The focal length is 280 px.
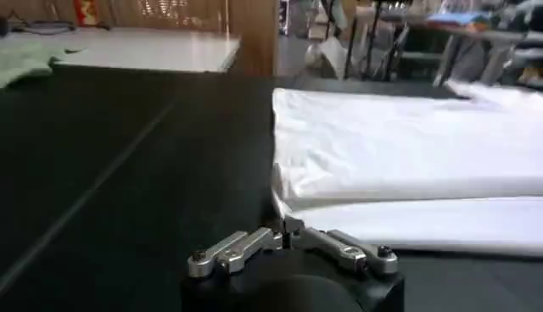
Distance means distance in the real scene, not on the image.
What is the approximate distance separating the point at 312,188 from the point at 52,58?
667 millimetres

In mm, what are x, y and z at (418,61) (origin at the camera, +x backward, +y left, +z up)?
(-3689, -1978, 1255)

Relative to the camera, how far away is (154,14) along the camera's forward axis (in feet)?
3.731

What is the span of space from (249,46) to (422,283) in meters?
1.016

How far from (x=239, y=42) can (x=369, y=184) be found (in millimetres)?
861

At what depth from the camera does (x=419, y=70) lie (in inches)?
146.97

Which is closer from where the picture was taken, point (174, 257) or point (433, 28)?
point (174, 257)

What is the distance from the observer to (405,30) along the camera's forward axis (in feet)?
6.516

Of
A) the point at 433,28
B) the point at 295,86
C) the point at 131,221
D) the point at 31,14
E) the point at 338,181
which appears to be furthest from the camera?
the point at 433,28

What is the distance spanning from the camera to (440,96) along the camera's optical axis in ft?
1.728

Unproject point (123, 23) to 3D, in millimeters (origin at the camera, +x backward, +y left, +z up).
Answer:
(-1175, 617, 561)

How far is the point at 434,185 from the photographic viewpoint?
10.34 inches

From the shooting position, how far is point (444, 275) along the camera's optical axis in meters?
0.195

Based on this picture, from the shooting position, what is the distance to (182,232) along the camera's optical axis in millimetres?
218

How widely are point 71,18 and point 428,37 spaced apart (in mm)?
3833

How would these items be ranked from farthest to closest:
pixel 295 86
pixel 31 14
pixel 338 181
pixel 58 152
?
pixel 31 14 → pixel 295 86 → pixel 58 152 → pixel 338 181

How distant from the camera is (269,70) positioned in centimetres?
103.7

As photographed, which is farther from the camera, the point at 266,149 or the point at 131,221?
the point at 266,149

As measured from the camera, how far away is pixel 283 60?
4185 millimetres

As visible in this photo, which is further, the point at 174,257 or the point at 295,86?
the point at 295,86

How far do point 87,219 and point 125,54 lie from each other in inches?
24.56

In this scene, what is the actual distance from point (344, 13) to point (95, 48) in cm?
352.1

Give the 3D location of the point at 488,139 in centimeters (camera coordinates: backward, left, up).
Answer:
(-35.7, -28.1, 2.1)
